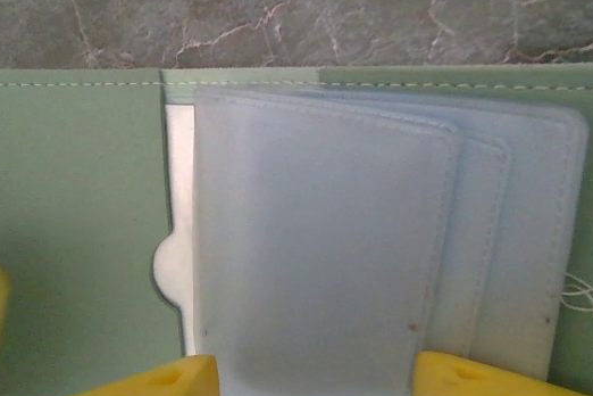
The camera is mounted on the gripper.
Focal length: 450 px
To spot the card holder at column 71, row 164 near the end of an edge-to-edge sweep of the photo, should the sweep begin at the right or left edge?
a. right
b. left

a.

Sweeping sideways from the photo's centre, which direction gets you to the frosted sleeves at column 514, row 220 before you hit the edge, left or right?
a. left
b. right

b.

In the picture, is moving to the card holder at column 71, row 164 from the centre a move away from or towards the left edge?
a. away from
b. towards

b.

